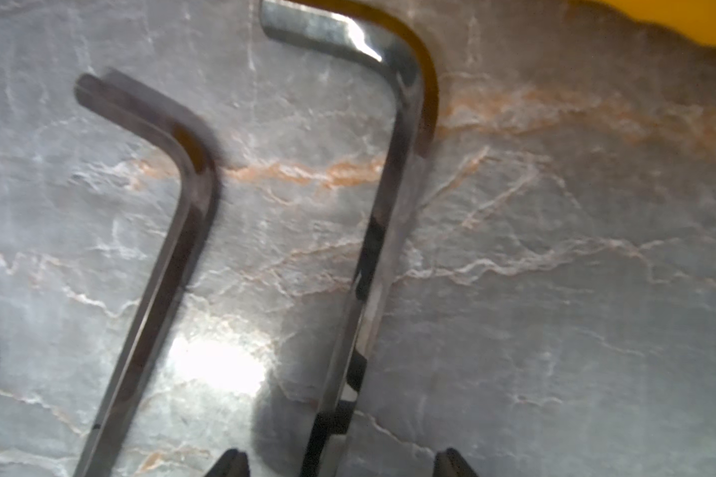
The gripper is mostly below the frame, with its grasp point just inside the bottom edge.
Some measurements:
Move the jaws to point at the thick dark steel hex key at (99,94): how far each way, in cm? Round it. Left by 6 centimetres and up by 9 centimetres.
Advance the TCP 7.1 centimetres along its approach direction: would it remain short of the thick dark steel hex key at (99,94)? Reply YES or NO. NO.
